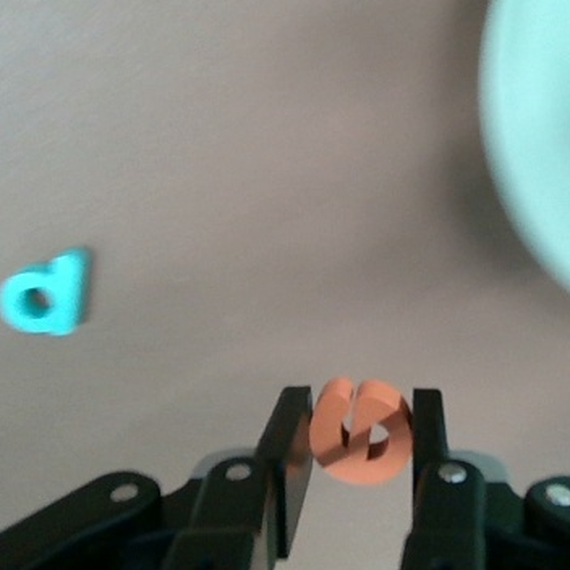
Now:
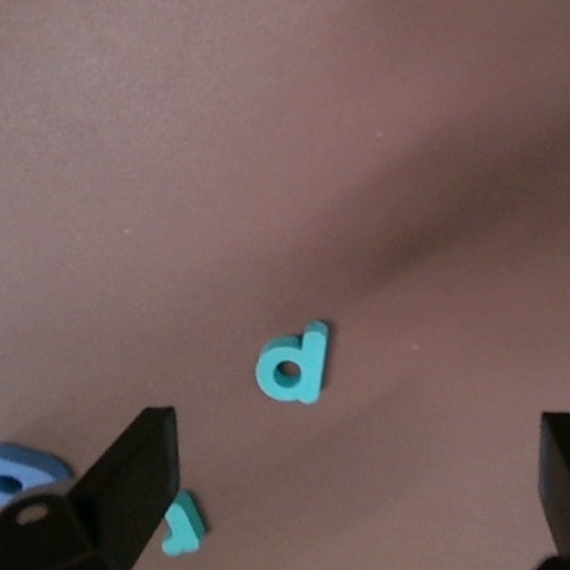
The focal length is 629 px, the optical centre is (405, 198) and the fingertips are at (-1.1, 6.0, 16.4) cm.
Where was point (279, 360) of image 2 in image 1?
[28, 286]
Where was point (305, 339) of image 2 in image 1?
[58, 264]
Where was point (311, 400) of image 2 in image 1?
[63, 334]
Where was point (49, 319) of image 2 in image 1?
out of view
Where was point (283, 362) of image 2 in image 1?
[33, 288]
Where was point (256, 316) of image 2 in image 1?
[6, 239]
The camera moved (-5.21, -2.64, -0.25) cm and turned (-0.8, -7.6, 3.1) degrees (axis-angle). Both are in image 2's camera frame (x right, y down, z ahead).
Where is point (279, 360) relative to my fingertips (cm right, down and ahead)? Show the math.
Match in image 1: (28, 286)
Lens distortion: small
Without the rotation = (28, 286) rotated by (0.8, 7.6, -3.1) degrees = (139, 288)
Shift in x = 139 - 279 = -140 px
Pixels from centre = 139 - 405 = -266 px
Depth = (focal length * move right - pixels from centre * move ahead) / shift = (629 * (-5.21) - (-266) * (-0.25)) / (-140) = (-3277.09 - 66.5) / (-140) = -3343.59 / (-140) = 23.9 cm
Right of the camera = (x - centre x) * depth / focal length = (279 - 405) * 23.9 / 629 = -4.8 cm
Down from the camera = (y - centre y) * depth / focal length = (360 - 198) * 23.9 / 629 = 6.2 cm
From the fingertips = (right, down, depth) - fingertips = (-4.8, 6.2, 23.9) - (-1.1, 6.0, 16.4) = (-3.7, 0.2, 7.5) cm
Between the fingers? no
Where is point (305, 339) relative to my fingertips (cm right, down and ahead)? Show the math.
Match in image 1: (58, 264)
Lens distortion: small
Without the rotation = (58, 264) rotated by (0.8, 7.6, -3.1) degrees = (164, 267)
Shift in x = 164 - 305 = -141 px
Pixels from centre = 164 - 405 = -241 px
Depth = (focal length * move right - pixels from centre * move ahead) / shift = (629 * (-5.21) - (-241) * (-0.25)) / (-141) = (-3277.09 - 60.25) / (-141) = -3337.34 / (-141) = 23.7 cm
Right of the camera = (x - centre x) * depth / focal length = (305 - 405) * 23.7 / 629 = -3.8 cm
Down from the camera = (y - centre y) * depth / focal length = (339 - 198) * 23.7 / 629 = 5.3 cm
From the fingertips = (right, down, depth) - fingertips = (-3.8, 5.3, 23.7) - (-1.1, 6.0, 16.4) = (-2.7, -0.7, 7.3) cm
Between the fingers? no
